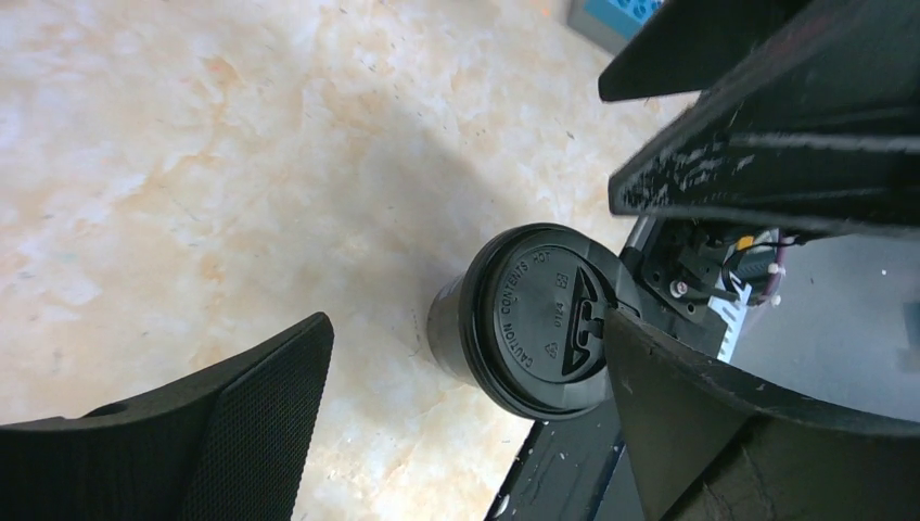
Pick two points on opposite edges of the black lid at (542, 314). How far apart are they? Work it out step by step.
True span ≈ 8.4 cm
Edges: (521, 414), (562, 227)
Span in the image = √((562 - 521)² + (414 - 227)²) = 191 px
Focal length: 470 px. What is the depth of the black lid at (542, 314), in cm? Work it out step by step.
Distance = focal length × true span / span in the image = 470 × 8.4 / 191 = 20.7 cm
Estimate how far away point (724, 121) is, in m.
0.114
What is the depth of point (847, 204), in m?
0.116
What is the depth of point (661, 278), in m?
0.360
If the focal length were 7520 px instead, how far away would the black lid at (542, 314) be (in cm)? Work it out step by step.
Distance = focal length × true span / span in the image = 7520 × 8.4 / 191 = 330.7 cm
